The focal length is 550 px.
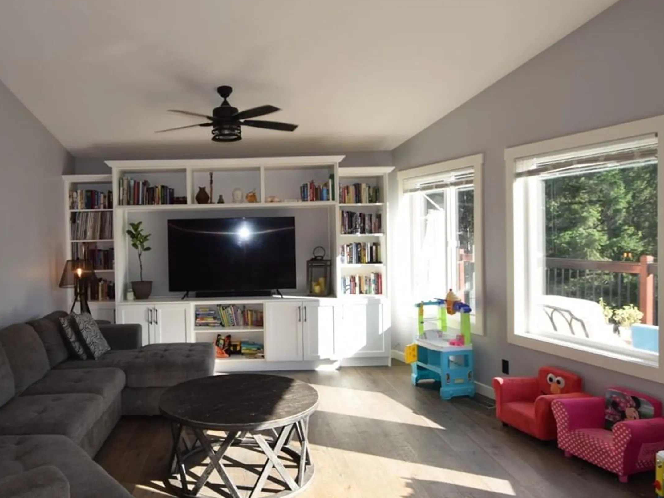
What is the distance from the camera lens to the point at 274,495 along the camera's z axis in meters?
2.82

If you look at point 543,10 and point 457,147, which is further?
point 457,147

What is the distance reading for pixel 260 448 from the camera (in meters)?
2.88

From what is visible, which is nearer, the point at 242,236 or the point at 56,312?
the point at 56,312

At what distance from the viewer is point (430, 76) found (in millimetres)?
4457

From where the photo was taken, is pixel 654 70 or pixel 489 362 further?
pixel 489 362

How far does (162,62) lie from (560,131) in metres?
2.80

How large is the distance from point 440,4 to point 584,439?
2672 mm

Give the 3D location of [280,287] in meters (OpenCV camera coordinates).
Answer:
(-0.56, 0.40, 5.70)

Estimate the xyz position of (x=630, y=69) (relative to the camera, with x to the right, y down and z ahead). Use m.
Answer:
(1.71, -1.05, 3.50)

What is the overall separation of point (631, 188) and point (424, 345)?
203cm

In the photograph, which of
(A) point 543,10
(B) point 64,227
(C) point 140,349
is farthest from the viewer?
(B) point 64,227

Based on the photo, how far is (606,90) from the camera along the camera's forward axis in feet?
12.0

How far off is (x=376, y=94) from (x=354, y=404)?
2.55 meters

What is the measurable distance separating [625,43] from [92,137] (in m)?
4.35

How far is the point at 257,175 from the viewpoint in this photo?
5.86 metres

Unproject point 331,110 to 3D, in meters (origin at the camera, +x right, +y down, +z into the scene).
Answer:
(-0.03, -1.24, 4.97)

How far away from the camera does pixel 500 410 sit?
13.3 ft

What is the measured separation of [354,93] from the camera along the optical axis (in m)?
4.66

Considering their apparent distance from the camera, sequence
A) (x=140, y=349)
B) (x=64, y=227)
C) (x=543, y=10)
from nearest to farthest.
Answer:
(x=543, y=10) → (x=140, y=349) → (x=64, y=227)

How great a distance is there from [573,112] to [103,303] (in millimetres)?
4394

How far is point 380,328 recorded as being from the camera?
18.9 feet

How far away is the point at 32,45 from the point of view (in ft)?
11.4
